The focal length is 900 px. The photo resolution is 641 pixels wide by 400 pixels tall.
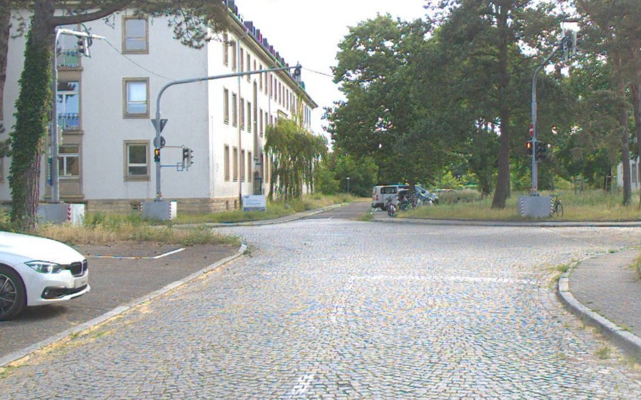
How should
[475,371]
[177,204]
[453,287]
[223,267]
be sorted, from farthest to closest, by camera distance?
1. [177,204]
2. [223,267]
3. [453,287]
4. [475,371]

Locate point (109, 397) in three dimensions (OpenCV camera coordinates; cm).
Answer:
(-161, 145, 711)

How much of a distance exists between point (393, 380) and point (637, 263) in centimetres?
1050

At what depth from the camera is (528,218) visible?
130 feet

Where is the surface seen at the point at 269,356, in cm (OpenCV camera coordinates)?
(-48, 142, 863)

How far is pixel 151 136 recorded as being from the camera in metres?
53.0

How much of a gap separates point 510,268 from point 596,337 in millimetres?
8177

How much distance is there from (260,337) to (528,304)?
447 cm

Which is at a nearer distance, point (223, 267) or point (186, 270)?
point (186, 270)

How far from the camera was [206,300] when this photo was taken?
13346 mm

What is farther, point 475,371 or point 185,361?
point 185,361

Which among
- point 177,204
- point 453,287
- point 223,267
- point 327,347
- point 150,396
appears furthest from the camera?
point 177,204

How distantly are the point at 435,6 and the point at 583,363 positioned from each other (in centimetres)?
4192

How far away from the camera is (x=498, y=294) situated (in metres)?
13.4

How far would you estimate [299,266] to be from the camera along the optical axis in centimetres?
1864

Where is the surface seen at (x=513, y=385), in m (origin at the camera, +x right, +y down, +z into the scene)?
(1.54, 1.42, 7.09)

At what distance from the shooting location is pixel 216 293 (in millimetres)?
14414

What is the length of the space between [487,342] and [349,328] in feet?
5.53

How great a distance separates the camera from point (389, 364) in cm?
799

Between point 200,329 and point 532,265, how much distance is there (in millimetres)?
9485

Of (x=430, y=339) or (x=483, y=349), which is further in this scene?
(x=430, y=339)

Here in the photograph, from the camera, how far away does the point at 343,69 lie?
60.4m

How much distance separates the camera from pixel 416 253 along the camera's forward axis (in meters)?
21.0
